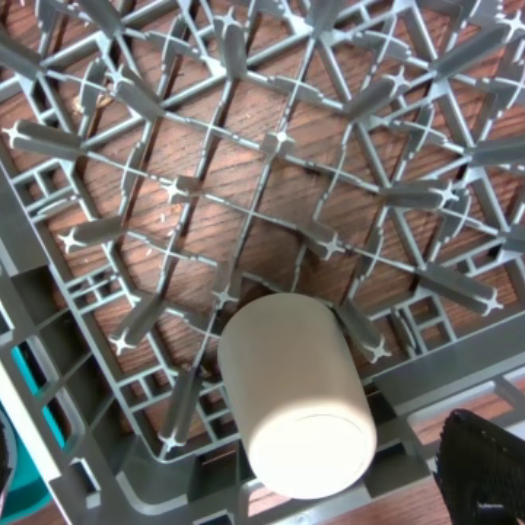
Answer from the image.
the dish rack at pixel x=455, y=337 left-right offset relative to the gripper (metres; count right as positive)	0.144
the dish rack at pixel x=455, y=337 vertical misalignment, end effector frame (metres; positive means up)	-0.093
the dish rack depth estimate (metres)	0.290
